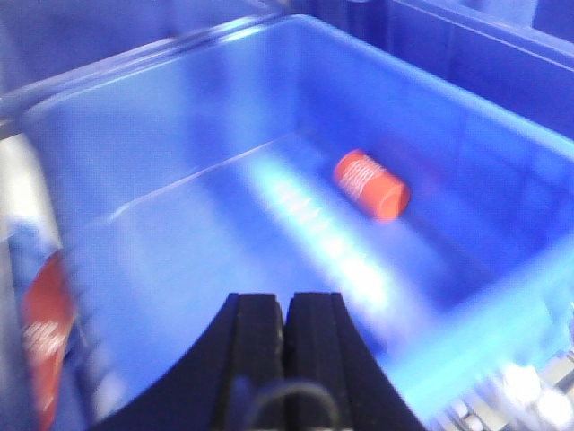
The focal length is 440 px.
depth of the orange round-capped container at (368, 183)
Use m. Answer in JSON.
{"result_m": 0.462}

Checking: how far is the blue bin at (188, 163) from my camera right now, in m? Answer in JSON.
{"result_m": 0.530}

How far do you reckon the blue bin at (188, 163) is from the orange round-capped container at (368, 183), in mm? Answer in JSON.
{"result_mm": 213}

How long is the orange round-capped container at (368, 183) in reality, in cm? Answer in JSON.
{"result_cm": 8.7}

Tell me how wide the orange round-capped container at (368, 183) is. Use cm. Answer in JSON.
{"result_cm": 4.7}

